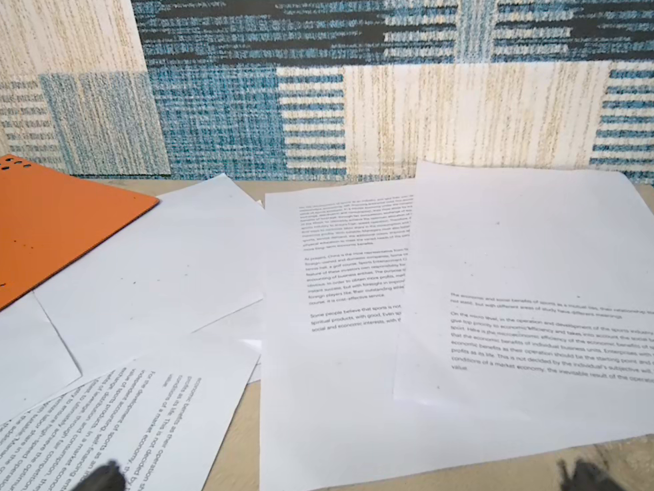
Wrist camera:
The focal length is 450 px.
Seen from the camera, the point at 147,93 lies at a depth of 502 mm.
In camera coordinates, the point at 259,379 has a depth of 274 mm.
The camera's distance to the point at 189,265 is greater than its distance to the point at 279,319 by 58 mm.
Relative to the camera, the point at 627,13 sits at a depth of 392 mm.
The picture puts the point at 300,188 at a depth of 478 mm.
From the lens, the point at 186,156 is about 529 mm away.
